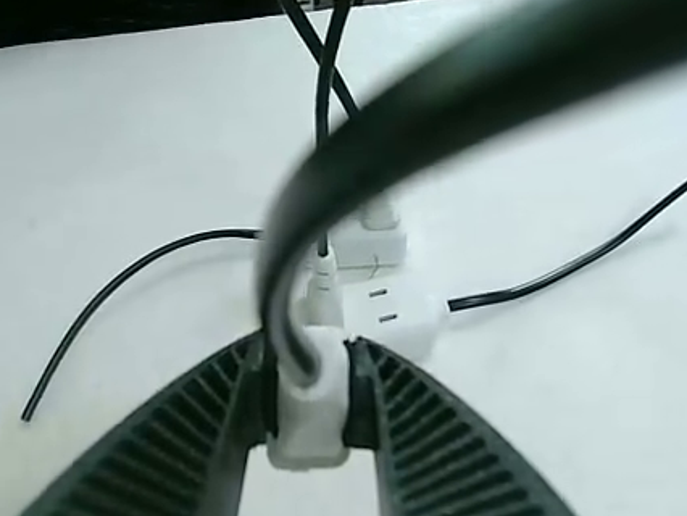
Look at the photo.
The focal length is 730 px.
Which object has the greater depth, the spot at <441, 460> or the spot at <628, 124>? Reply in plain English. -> The farther one is the spot at <628, 124>.
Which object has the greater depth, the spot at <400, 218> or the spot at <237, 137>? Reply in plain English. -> The farther one is the spot at <237, 137>.
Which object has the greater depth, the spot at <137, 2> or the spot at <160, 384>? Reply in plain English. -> The farther one is the spot at <137, 2>.
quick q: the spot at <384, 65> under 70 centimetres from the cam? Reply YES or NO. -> YES
